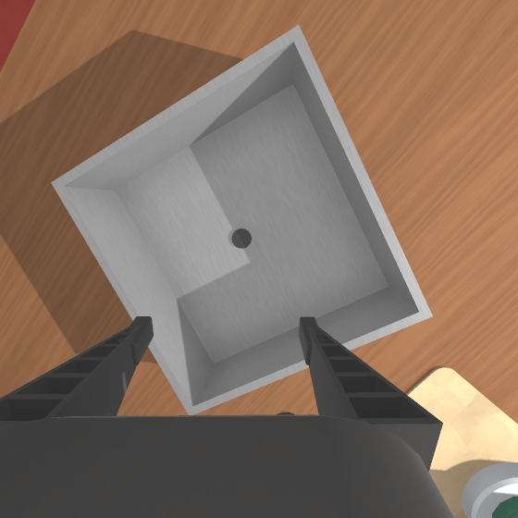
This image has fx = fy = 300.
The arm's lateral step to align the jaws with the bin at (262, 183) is 2.1 cm to the right.
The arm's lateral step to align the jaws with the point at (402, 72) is 13.9 cm to the right.
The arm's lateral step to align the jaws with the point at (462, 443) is 22.3 cm to the right.
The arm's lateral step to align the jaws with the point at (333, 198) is 8.6 cm to the right.
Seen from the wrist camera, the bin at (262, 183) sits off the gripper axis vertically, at 4.3 cm up.
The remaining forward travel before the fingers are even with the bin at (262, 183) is 17.3 cm.
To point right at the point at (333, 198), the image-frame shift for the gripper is up.
